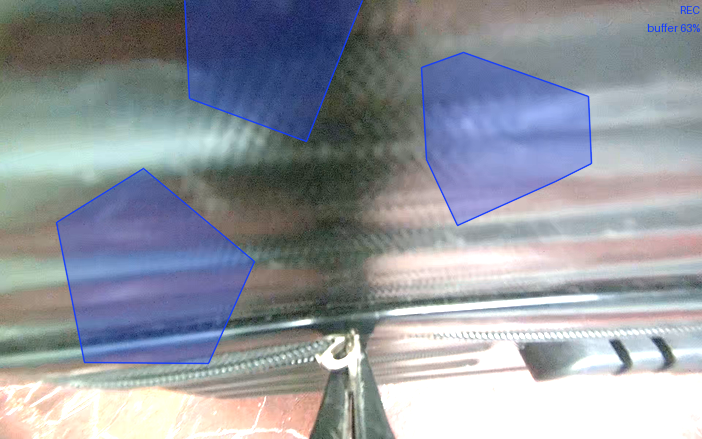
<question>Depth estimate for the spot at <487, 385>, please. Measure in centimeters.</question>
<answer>roughly 16.1 centimetres</answer>
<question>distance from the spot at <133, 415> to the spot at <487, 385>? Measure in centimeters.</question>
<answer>roughly 23.8 centimetres</answer>
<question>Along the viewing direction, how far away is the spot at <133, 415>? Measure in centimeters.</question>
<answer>roughly 16.6 centimetres</answer>
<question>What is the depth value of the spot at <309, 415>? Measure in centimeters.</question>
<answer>roughly 15.8 centimetres</answer>
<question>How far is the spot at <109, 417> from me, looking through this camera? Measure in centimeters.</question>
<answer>roughly 16.6 centimetres</answer>
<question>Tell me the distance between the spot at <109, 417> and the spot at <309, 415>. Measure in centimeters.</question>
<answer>roughly 13.7 centimetres</answer>
